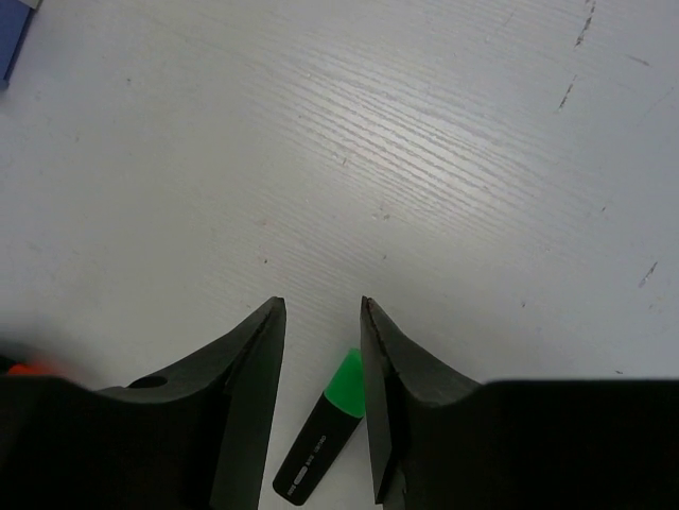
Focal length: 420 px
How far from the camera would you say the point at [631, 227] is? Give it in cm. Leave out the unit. 21.9
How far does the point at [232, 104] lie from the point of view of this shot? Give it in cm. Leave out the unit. 25.4
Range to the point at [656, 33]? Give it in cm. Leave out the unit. 21.0
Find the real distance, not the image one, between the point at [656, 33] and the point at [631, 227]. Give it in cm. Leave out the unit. 9.9
